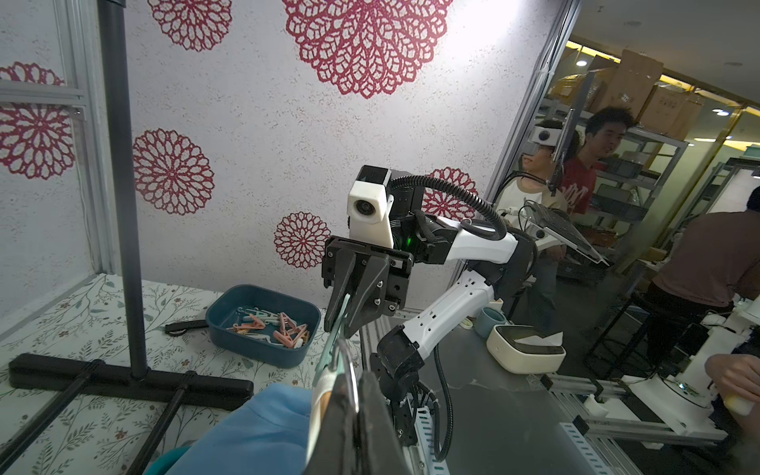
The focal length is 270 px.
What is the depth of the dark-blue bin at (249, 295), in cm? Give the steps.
Actual size: about 17.4 cm
Opposite edges: (249, 358), (271, 290)
Apparent size = sqrt((271 - 249)^2 + (358 - 290)^2) = 71 px
Distance = focal length * actual size / apparent size = 270 * 17.4 / 71 = 66.2 cm
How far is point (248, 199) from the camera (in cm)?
71.8
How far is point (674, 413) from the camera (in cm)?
66.7
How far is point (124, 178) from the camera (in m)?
0.34
